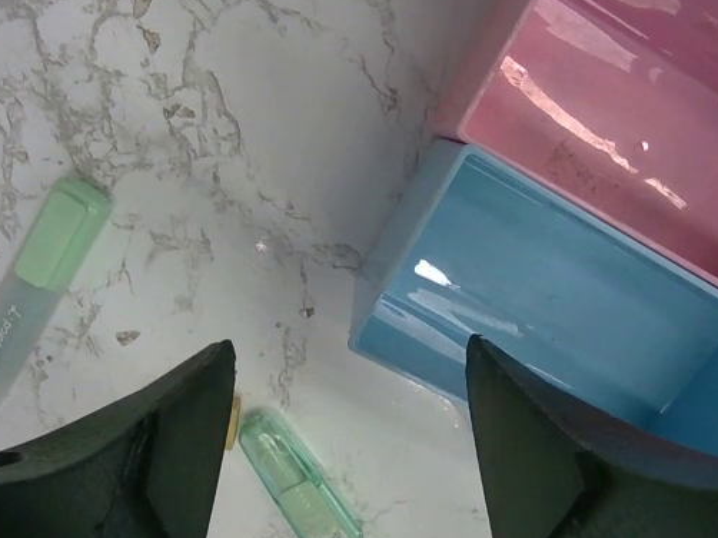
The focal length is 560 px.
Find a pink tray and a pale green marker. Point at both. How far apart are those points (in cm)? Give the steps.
Pink tray: pixel (630, 73), depth ~ 22.7 cm
Pale green marker: pixel (75, 215), depth ~ 22.4 cm
Difference in the image plane ~ 23.2 cm
Depth difference = 22.7 - 22.4 = 0.3 cm
Distance = sqrt(difference in the image plane**2 + depth difference**2) = sqrt(23.2**2 + 0.3**2) = 23.2 cm
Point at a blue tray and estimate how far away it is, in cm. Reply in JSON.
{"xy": [484, 252], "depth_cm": 24.6}
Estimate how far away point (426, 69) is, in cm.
22.8
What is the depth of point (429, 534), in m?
0.283
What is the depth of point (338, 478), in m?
0.275
